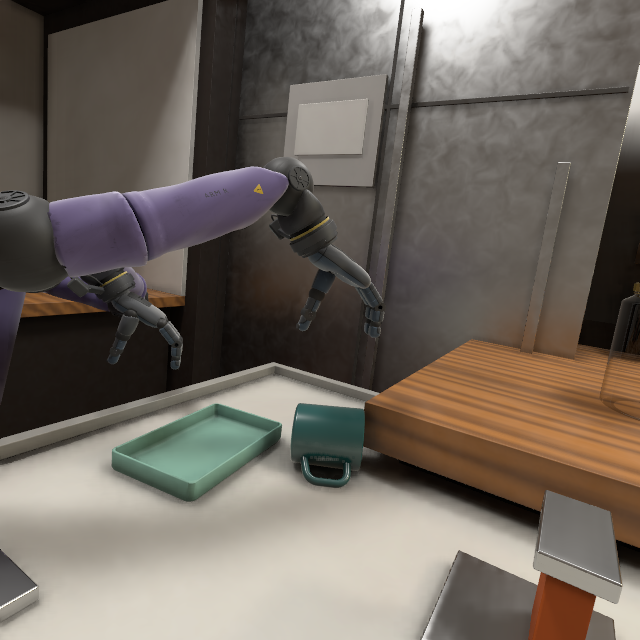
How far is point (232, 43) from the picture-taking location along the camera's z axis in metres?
1.560

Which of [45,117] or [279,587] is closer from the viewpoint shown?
[279,587]

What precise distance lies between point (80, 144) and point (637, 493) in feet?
7.442

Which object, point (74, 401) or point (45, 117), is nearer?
point (74, 401)

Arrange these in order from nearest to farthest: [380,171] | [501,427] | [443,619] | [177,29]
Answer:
[443,619], [501,427], [380,171], [177,29]

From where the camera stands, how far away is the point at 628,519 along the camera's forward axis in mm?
473

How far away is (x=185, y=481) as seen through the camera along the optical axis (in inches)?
19.77

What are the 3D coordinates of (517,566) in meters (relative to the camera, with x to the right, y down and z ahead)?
(0.216, 0.270, 0.463)

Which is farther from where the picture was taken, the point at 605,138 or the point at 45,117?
the point at 45,117

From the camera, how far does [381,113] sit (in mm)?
1333

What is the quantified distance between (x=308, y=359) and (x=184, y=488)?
1085mm

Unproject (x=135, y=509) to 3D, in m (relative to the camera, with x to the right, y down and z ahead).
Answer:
(-0.211, 0.217, 0.484)

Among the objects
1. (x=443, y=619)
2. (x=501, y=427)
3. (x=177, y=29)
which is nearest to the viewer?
(x=443, y=619)

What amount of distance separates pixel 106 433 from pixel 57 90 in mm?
2027

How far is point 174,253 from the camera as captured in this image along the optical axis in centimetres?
166.0

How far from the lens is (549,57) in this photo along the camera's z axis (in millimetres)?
1106

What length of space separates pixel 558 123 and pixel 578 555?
115.2 centimetres

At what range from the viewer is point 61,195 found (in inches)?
80.03

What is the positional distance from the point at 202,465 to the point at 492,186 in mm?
1071

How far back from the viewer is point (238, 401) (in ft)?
2.757

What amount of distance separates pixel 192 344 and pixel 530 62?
143.6cm

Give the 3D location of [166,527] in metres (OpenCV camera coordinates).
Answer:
(-0.167, 0.226, 0.461)

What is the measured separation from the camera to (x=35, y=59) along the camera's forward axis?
202.1cm
